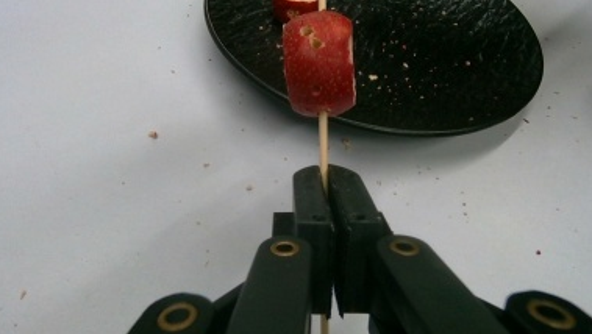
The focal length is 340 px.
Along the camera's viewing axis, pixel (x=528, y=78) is 19.4 centimeters out.
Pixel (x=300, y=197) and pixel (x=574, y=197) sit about 16.7 centimeters from each other.
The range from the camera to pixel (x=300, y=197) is 8.8 centimeters.
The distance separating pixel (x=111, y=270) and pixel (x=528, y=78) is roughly 23.1 centimeters.
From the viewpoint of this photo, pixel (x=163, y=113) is 17.6 centimeters away.
